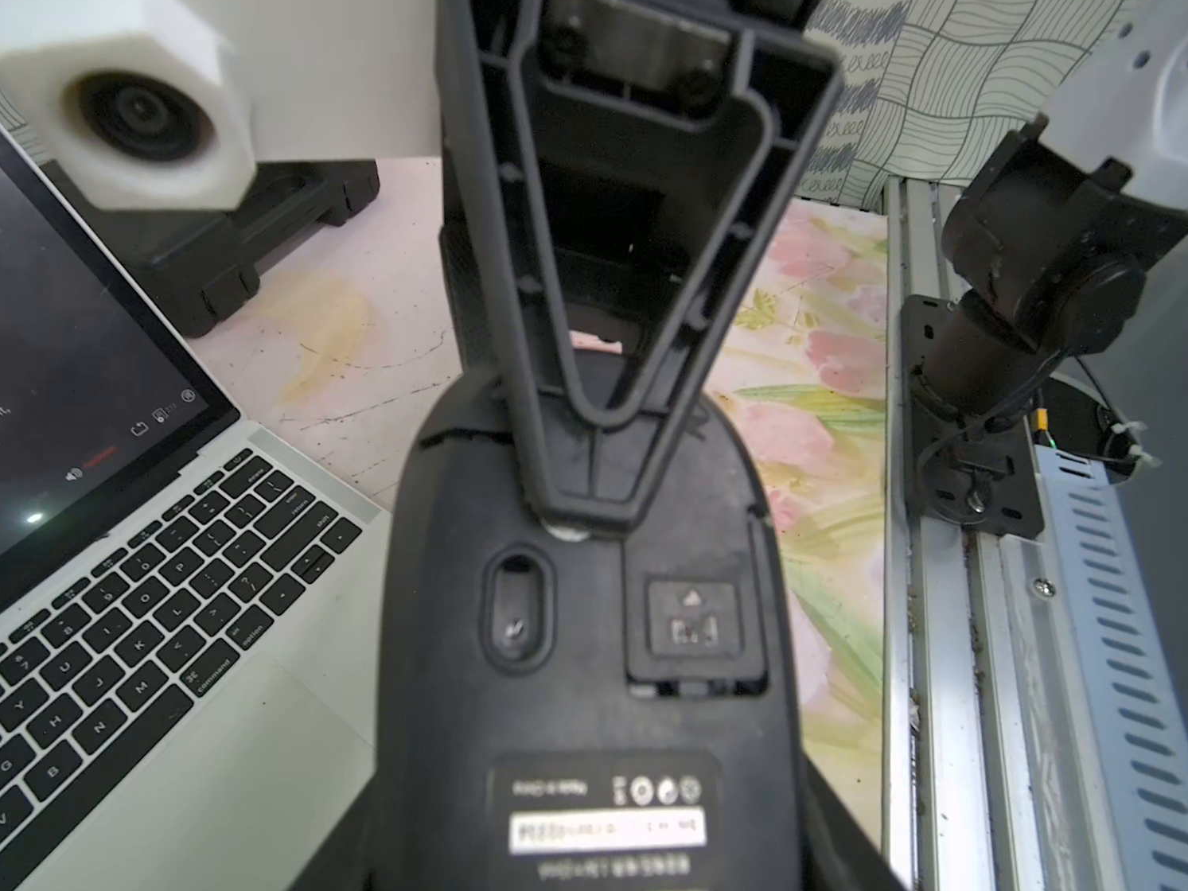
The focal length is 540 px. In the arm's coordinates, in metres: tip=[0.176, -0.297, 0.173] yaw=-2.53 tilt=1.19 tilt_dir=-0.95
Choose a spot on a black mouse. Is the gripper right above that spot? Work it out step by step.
Black mouse: at (577, 649)
Where the gripper would land: (587, 756)
Error right in the image ≈ 0.001 m
Error up in the image ≈ 0.001 m
Image right, in the arm's axes = (cos(yaw), sin(yaw)) = (cos(-2.53), sin(-2.53)) = (-0.819, -0.574)
Image up, in the arm's axes = (-sin(yaw), cos(yaw)) = (0.574, -0.819)
Move = error right × image right + error up × image up = 0.001 × (-0.819, -0.574) + 0.001 × (0.574, -0.819) = (0.000, -0.001) m
Goal = tip + move = (0.176, -0.297) + (0.000, -0.001) = (0.176, -0.298) m
Length of the move = √(0.000² + (-0.001)²) = 0.001 m
Lined up (within 0.02 m)? 0.001 < 0.02, so yes
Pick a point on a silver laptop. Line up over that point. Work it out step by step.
Silver laptop: at (188, 799)
Where the gripper would land: (587, 756)
Error right in the image ≈ -0.167 m
Error up in the image ≈ 0.020 m, after correcting for the viewing angle (in raw pixels, the point is below the landing spot)
Image right, in the arm's axes = (cos(yaw), sin(yaw)) = (cos(-2.53), sin(-2.53)) = (-0.819, -0.574)
Image up, in the arm's axes = (-sin(yaw), cos(yaw)) = (0.574, -0.819)
Move = error right × image right + error up × image up = -0.167 × (-0.819, -0.574) + 0.020 × (0.574, -0.819) = (0.148, 0.079) m
Goal = tip + move = (0.176, -0.297) + (0.148, 0.079) = (0.324, -0.218) m
Length of the move = √(0.148² + 0.079²) = 0.168 m
Lined up before the move (within 0.02 m)? 0.168 ≥ 0.02, so no
